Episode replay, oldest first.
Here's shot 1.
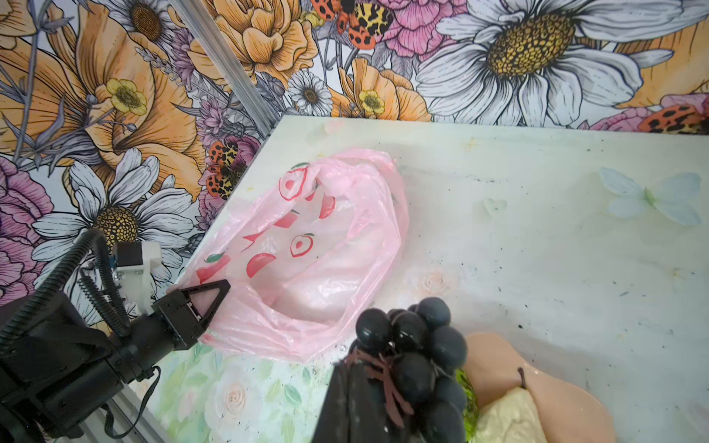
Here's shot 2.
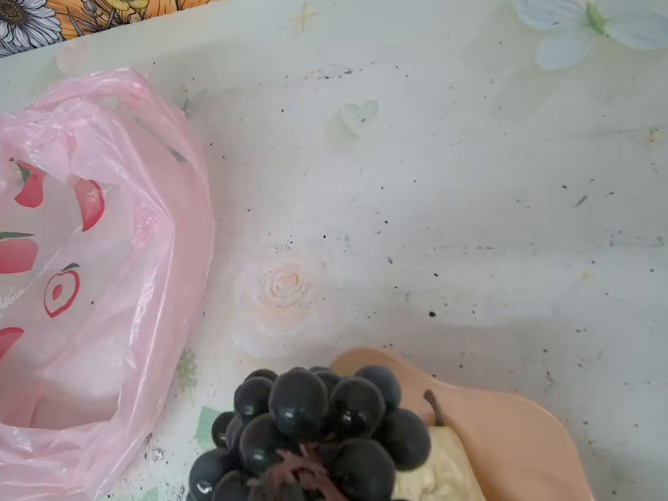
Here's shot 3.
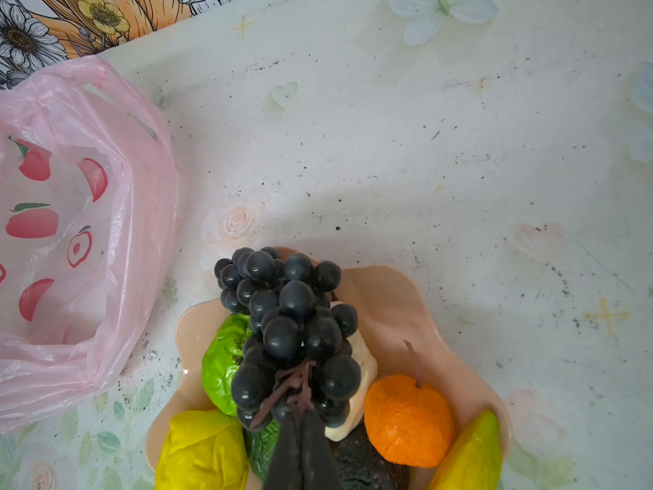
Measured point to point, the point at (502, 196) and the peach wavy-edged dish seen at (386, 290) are 0.140m apart.
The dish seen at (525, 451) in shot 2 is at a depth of 0.236m.
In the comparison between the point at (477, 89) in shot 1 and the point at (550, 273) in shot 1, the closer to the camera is the point at (550, 273) in shot 1.
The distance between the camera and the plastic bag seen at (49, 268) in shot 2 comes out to 0.425m.
